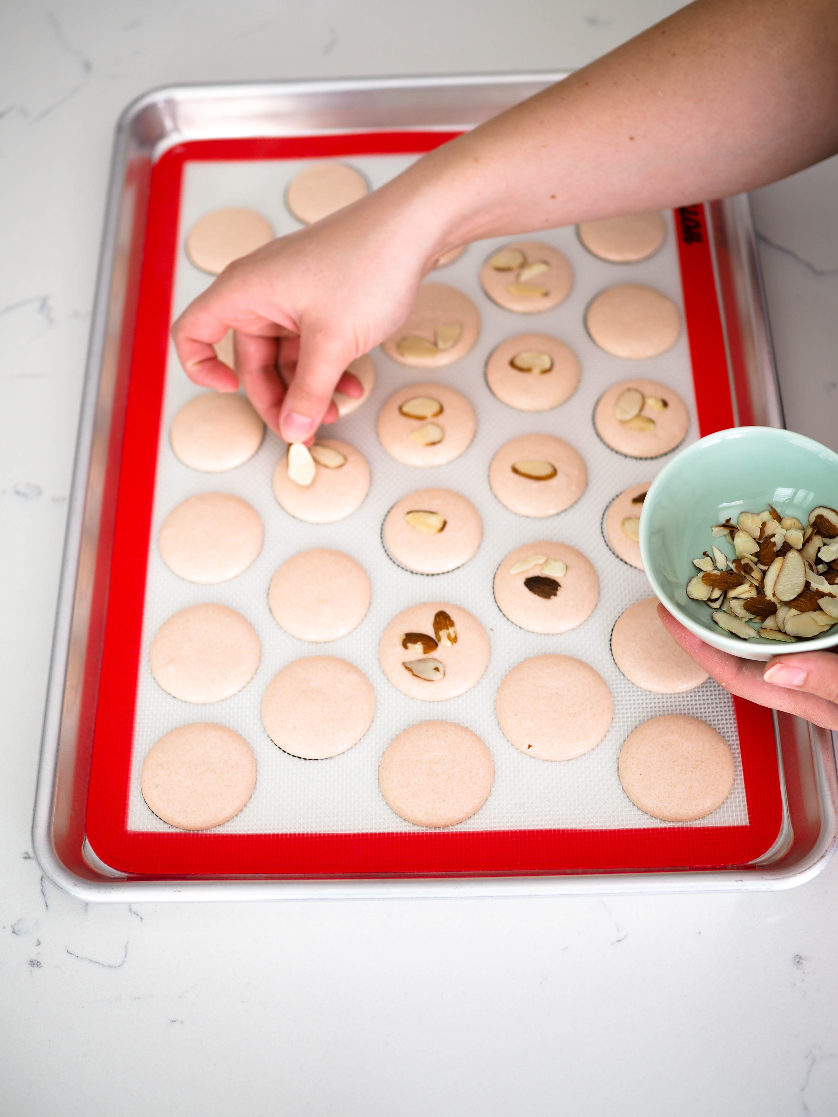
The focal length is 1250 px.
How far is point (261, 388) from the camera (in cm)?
61.7
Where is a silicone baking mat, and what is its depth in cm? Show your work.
Position in the image: (344, 785)
Edges: (283, 143), (484, 869)
Size in the image = √((484 − 283)² + (869 − 143)²) = 753 px
Physical size ≈ 35.3 cm
Distance = focal length × physical size ÷ size in the image = 1250 × 35.3 ÷ 753 = 58.6 cm
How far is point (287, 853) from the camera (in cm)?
54.5
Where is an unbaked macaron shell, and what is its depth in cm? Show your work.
Position in the image: (553, 707)
Edges: (496, 699), (611, 715)
Size in the image = √((611 − 496)² + (715 − 699)²) = 116 px
Physical size ≈ 5.2 cm
Distance = focal length × physical size ÷ size in the image = 1250 × 5.2 ÷ 116 = 56.0 cm
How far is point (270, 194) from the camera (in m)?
0.70
